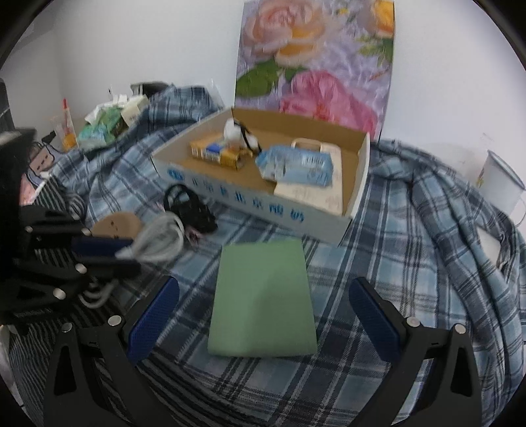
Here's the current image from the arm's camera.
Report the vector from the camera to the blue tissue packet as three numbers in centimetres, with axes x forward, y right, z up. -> 20.4, 1.9, 5.8
